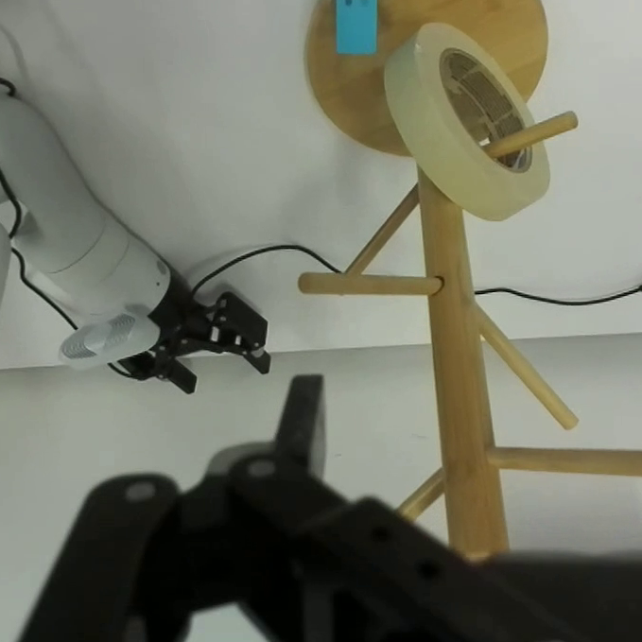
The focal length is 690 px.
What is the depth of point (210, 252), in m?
0.638
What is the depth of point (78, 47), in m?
0.478
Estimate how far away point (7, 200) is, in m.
0.503
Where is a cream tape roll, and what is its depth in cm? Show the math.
Pixel: (449, 129)
Edge pixels: (409, 40), (521, 208)
Apparent size = sqrt((521 - 409)^2 + (208 - 40)^2) = 202 px
True size: about 10.4 cm
Depth = focal length * true size / apparent size = 690 * 10.4 / 202 = 35.5 cm
